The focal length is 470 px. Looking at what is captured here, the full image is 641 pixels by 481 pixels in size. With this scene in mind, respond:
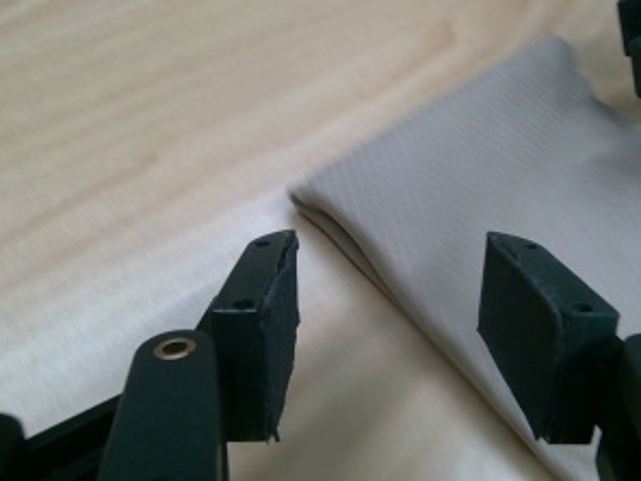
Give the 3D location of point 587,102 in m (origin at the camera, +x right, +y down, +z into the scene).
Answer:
(0.104, -0.053, 0.177)

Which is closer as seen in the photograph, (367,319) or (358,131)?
(367,319)

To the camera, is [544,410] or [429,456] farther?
[429,456]

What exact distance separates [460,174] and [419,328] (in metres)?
0.056

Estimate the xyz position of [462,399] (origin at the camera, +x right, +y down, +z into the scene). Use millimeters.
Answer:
(38, 42, 122)

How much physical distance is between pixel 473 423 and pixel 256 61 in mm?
140

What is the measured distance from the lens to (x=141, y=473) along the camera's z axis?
50mm

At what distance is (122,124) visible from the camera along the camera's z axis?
0.155 metres

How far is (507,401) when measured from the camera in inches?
4.62

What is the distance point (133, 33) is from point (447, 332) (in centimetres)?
15.2

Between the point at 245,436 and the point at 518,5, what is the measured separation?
0.707 ft

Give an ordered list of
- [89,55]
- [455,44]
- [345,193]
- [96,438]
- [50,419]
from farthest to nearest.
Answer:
1. [455,44]
2. [89,55]
3. [345,193]
4. [50,419]
5. [96,438]

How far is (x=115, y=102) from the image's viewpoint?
0.159m

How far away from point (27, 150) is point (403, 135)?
11.8cm

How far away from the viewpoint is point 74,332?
4.80 inches

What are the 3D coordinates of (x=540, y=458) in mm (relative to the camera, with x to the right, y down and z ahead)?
(56, 55, 115)

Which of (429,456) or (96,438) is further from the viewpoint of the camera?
(429,456)

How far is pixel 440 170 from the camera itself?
0.154 m

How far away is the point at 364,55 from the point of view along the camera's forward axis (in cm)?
18.1

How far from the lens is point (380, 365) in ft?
0.409

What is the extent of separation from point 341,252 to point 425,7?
0.411 feet

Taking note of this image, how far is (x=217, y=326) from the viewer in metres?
0.072

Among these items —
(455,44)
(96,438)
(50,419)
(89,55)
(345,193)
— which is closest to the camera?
(96,438)
